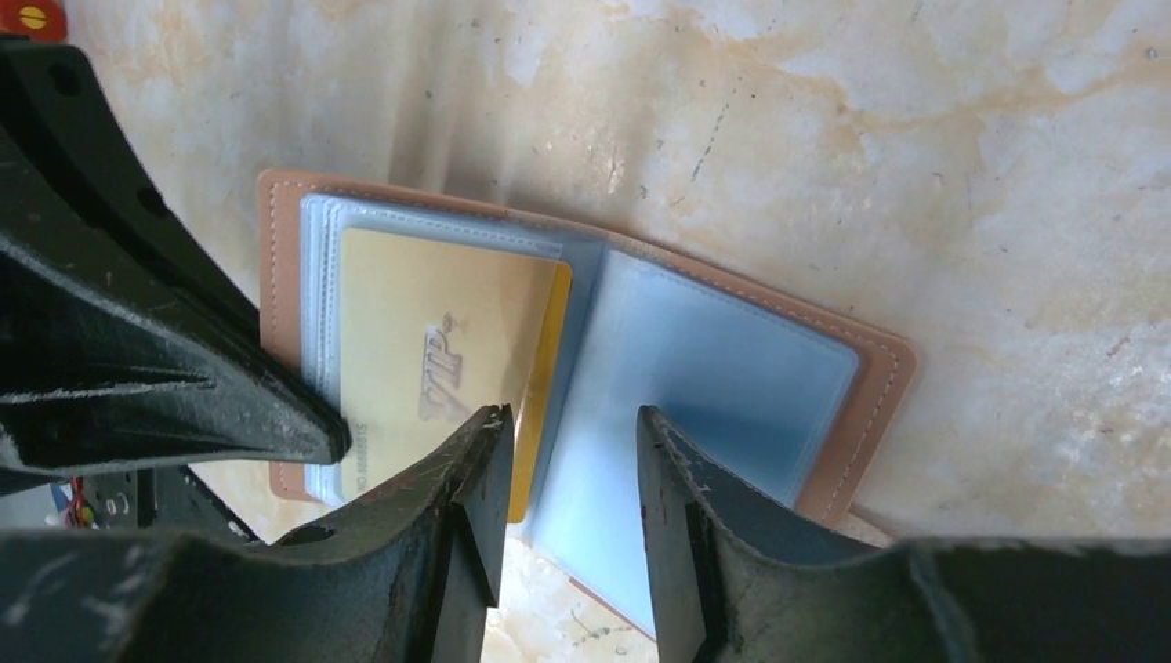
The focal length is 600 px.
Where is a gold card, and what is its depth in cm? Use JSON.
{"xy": [445, 303], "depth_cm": 14.7}
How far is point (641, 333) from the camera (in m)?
0.150
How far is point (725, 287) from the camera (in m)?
0.140
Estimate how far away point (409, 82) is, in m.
0.182
